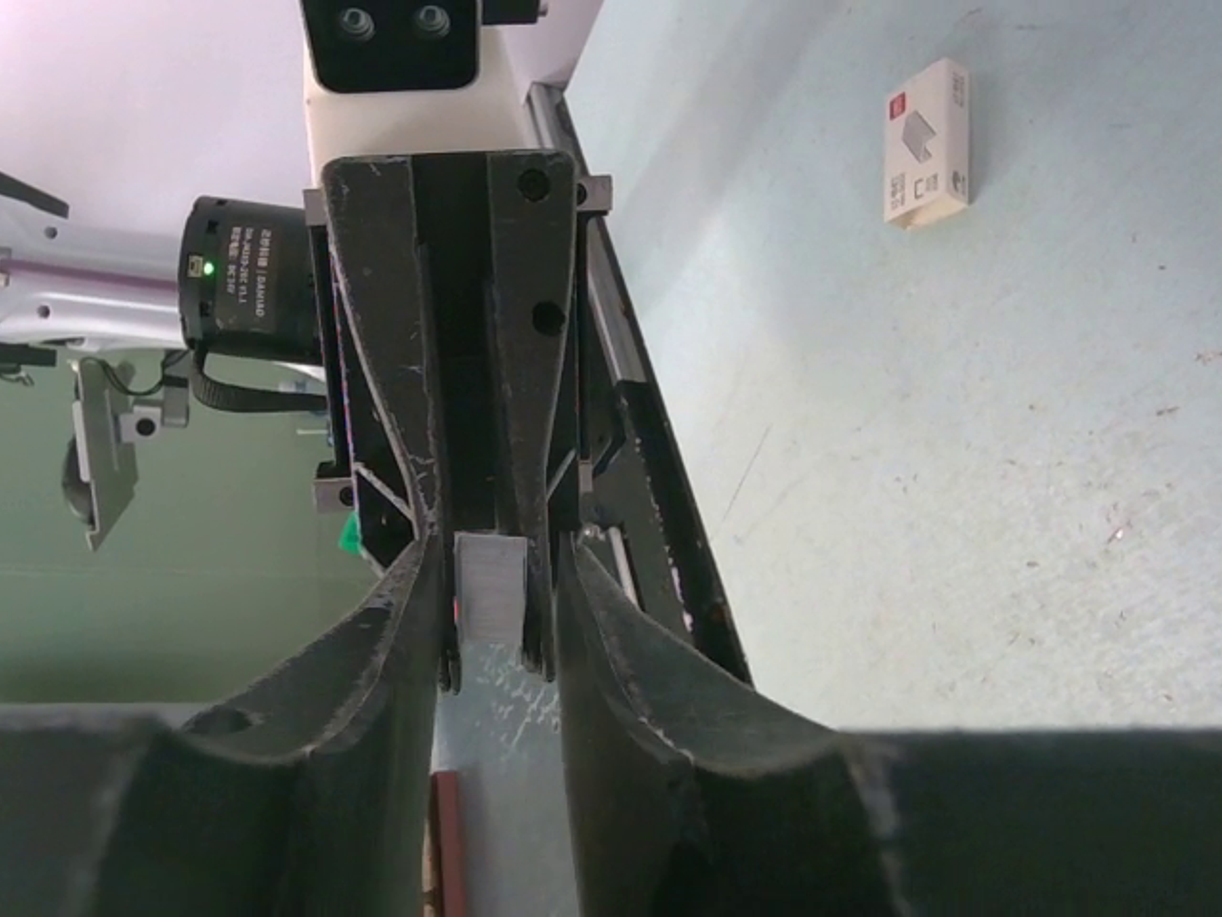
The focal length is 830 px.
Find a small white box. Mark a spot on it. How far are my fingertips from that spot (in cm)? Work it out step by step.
Where the fingertips would meet: at (498, 552), depth ~ 14.9 cm
Small white box: at (925, 128), depth ~ 31.0 cm
Ahead = object depth - fingertip depth = 31.0 - 14.9 = 16.1 cm
Right of the fingertips ~ 16.0 cm
Down from the fingertips ~ -14.2 cm
Distance = sqrt(ahead**2 + right**2 + down**2) = sqrt(16.1**2 + 16.0**2 + (-14.2)**2) = 26.8 cm
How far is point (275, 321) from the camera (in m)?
0.29
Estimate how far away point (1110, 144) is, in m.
0.26
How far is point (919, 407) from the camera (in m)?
0.32
